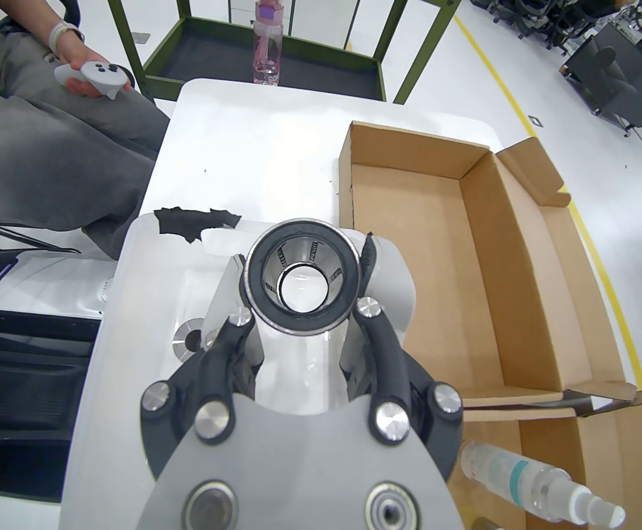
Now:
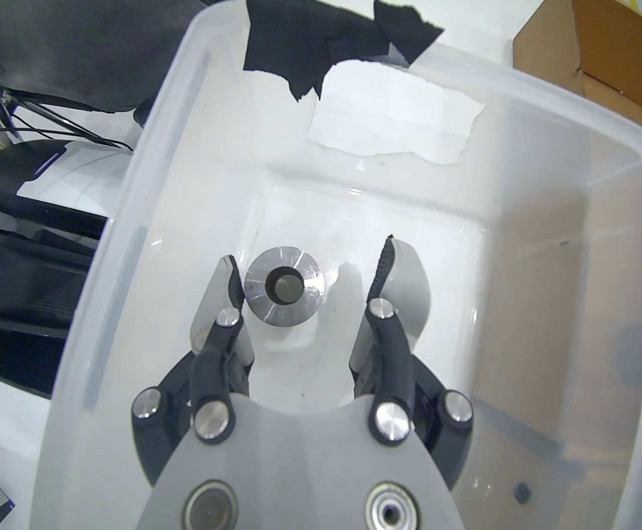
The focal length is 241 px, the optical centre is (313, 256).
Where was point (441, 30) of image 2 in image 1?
[239, 216]
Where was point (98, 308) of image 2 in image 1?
[100, 359]
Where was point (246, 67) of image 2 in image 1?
[161, 233]
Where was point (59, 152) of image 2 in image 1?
[11, 263]
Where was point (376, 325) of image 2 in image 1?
on the gripper
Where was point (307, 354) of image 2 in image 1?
hidden
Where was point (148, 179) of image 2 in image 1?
[118, 300]
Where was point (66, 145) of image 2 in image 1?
[17, 256]
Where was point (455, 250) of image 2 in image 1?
[312, 296]
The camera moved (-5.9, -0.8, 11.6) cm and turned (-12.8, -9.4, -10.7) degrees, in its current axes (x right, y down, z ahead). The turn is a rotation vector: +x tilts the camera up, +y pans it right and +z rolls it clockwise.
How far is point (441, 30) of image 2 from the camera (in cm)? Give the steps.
Same point in image 1: (239, 216)
Lens distortion: too large to triangulate
Estimated depth: about 7.2 cm
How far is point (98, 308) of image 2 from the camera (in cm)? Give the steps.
Same point in image 1: (100, 359)
Lens distortion: too large to triangulate
Estimated depth: about 6.4 cm
